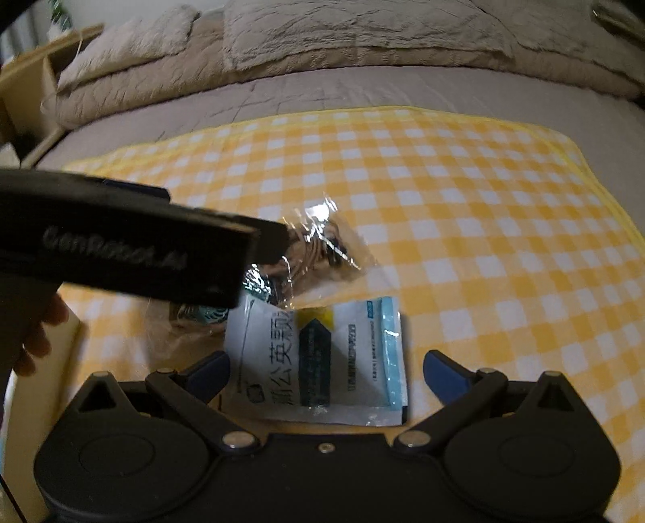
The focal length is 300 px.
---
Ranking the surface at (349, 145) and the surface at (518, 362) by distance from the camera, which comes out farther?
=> the surface at (349, 145)
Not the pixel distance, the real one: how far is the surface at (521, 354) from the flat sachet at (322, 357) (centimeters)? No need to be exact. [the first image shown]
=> around 11 cm
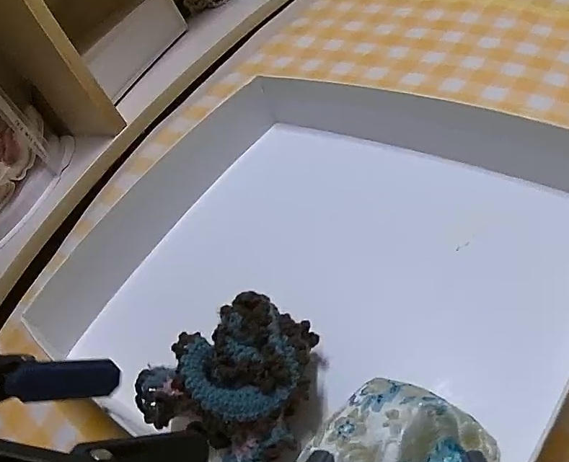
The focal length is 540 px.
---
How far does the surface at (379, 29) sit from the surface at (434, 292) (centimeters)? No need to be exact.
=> around 35 cm
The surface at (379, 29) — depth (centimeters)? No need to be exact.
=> around 53 cm
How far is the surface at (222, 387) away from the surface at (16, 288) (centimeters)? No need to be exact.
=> around 36 cm
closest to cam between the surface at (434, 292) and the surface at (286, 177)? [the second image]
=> the surface at (434, 292)
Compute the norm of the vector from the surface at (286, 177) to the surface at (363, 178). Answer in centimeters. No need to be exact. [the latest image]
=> around 6 cm
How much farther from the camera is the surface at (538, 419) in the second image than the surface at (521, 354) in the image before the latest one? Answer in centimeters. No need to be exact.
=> 8 cm
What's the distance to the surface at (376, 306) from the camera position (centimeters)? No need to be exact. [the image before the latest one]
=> around 15 cm
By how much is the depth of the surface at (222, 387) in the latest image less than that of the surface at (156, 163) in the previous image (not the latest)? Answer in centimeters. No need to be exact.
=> 8 cm
